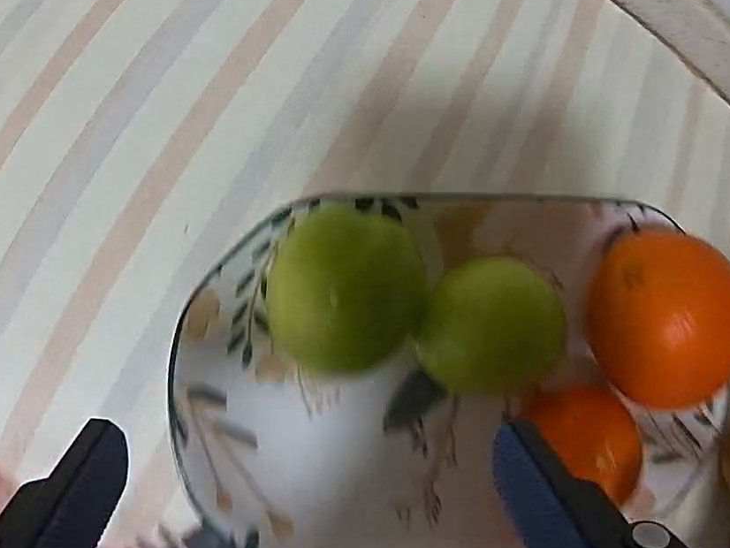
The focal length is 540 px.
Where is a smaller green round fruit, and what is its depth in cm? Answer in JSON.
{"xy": [491, 331], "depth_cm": 18.2}
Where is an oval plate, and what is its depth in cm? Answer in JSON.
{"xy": [359, 479], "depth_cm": 21.8}
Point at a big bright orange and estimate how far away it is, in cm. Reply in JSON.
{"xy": [668, 308], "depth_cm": 17.4}
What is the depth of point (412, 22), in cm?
25.8
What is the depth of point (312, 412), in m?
0.22
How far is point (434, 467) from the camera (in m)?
0.22
